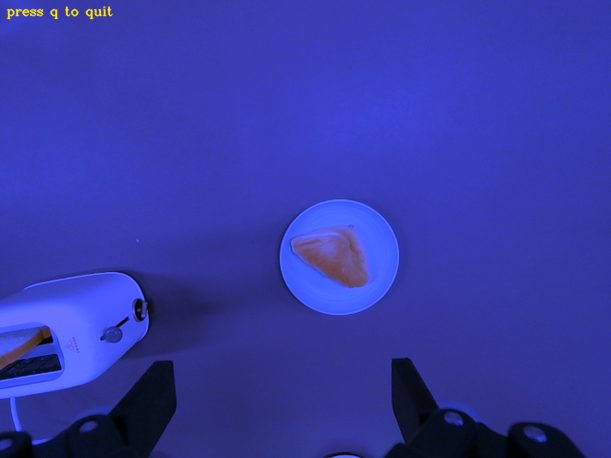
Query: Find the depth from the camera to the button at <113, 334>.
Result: 20.3 inches
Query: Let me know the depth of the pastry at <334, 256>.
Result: 23.3 inches
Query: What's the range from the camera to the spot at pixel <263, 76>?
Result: 23.4 inches
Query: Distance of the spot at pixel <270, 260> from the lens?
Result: 25.3 inches
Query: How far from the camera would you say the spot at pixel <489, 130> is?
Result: 23.7 inches
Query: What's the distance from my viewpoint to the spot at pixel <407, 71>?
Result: 23.2 inches
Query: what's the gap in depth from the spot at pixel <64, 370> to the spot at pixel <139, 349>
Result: 6.5 inches
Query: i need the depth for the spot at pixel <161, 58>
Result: 23.4 inches
